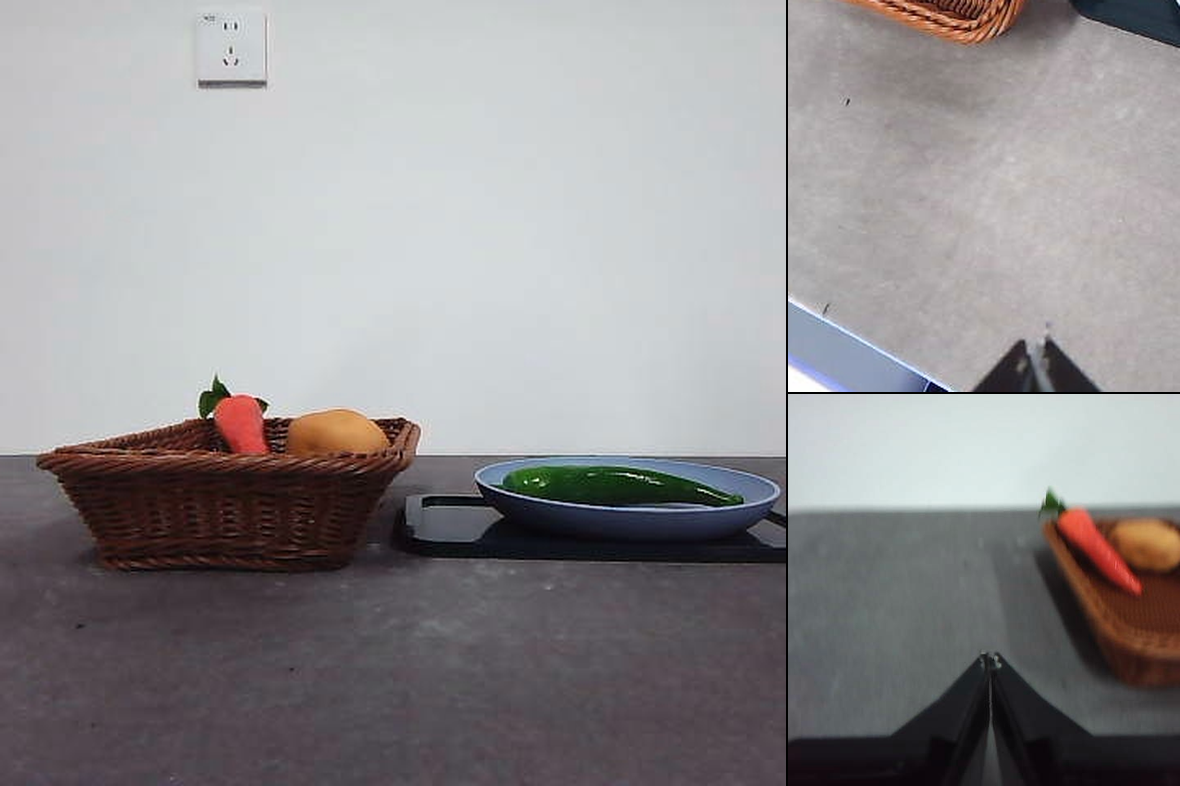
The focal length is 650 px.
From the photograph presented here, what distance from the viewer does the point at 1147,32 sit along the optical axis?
1.389ft

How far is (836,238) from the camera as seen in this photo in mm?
482

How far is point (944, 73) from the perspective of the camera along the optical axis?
481 mm

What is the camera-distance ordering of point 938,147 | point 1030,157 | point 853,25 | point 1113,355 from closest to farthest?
1. point 1113,355
2. point 1030,157
3. point 938,147
4. point 853,25

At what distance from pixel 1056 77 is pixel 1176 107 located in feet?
0.279

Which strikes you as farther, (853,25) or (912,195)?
(853,25)

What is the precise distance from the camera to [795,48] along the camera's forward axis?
1.772 ft

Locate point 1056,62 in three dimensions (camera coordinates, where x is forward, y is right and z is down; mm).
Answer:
(447, 50, -91)

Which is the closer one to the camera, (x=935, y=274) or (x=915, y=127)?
(x=935, y=274)

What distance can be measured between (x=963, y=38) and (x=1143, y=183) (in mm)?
147

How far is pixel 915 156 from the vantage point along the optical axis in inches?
18.61

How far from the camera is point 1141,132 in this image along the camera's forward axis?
1.352 ft

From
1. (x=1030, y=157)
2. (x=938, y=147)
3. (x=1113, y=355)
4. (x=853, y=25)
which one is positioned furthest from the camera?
(x=853, y=25)

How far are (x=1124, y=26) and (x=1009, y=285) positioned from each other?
18.8cm

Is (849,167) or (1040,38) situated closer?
(1040,38)

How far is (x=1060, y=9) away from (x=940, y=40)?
9.3 cm

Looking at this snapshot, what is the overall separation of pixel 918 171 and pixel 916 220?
0.035 metres

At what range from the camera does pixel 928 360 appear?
1.410 feet

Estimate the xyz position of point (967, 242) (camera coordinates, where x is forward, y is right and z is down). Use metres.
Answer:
(0.440, -0.011, 0.032)

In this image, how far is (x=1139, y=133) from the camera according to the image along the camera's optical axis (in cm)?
41.2

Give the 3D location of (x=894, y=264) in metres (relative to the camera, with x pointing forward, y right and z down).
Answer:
(0.458, -0.063, 0.048)

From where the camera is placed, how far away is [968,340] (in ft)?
1.386

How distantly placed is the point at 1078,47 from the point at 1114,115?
2.27 inches
